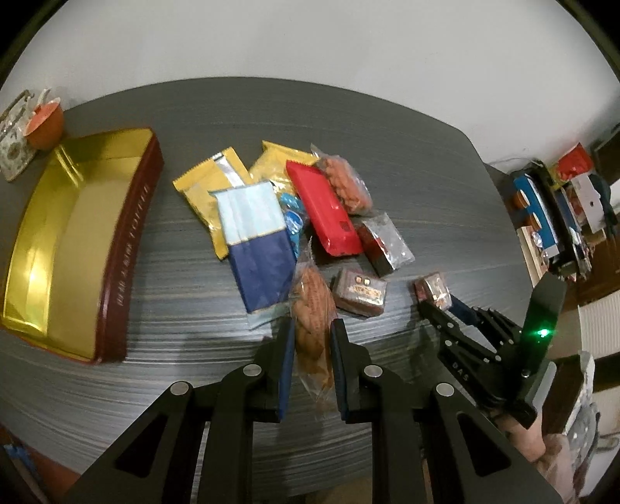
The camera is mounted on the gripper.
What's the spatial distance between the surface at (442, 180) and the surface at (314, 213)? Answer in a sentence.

The vector from the surface at (442, 180) to the surface at (314, 213) has a length of 29.1 cm.

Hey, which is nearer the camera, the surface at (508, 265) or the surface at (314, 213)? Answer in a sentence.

In the depth comparison of the surface at (508, 265) and the surface at (314, 213), the closer one is the surface at (314, 213).

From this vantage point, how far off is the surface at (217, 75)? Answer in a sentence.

The range from the camera to the surface at (217, 75) is 30.9 cm.

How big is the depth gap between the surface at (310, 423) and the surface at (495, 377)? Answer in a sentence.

The surface at (310, 423) sits deeper in the scene than the surface at (495, 377), by 4.8 cm.

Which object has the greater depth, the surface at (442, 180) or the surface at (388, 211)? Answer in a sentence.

In terms of distance to the camera, between the surface at (442, 180) and the surface at (388, 211) the larger belongs to the surface at (442, 180).

